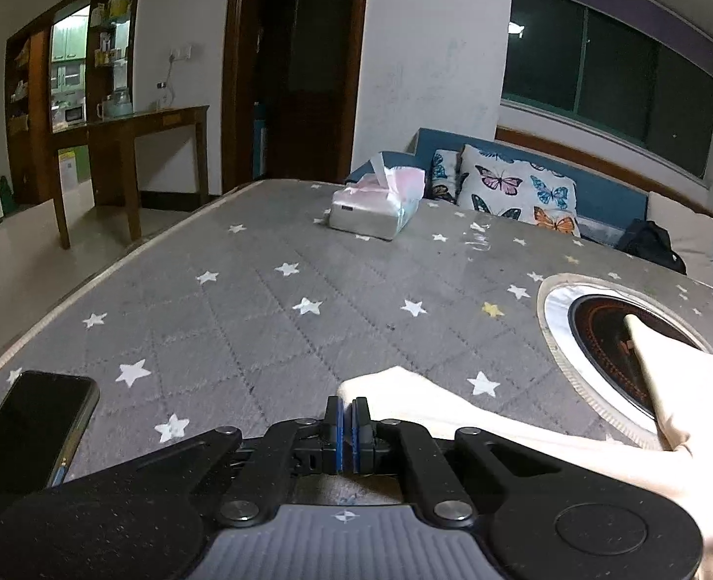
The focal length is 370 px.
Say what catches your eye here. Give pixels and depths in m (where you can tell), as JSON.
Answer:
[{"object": "black phone", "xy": [24, 438]}, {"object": "round inset burner", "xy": [605, 344], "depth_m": 0.298}, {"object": "grey star-patterned table cover", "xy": [255, 305], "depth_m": 0.292}, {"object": "cream garment", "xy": [531, 438]}, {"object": "tissue pack", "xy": [376, 207], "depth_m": 0.420}]

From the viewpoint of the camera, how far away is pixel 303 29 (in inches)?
79.96

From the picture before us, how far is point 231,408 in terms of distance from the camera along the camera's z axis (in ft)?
0.647

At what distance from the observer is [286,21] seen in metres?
2.105

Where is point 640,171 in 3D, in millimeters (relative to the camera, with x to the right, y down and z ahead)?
(2057, -906, 1957)

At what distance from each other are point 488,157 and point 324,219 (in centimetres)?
137.0

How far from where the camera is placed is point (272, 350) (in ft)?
0.806

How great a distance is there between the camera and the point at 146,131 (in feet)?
5.161

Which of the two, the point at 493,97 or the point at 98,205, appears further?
the point at 98,205

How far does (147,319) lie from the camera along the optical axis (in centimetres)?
26.1

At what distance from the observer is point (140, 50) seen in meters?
1.858

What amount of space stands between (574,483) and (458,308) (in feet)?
0.866

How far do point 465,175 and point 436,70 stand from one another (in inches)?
27.09

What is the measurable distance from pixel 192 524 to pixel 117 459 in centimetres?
15.3

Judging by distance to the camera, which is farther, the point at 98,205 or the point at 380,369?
the point at 98,205

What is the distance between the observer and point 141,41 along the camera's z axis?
1.822 metres

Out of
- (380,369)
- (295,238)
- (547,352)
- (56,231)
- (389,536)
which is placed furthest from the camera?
(56,231)

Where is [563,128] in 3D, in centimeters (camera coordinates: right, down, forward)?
(138.8, -111.1, 200.7)
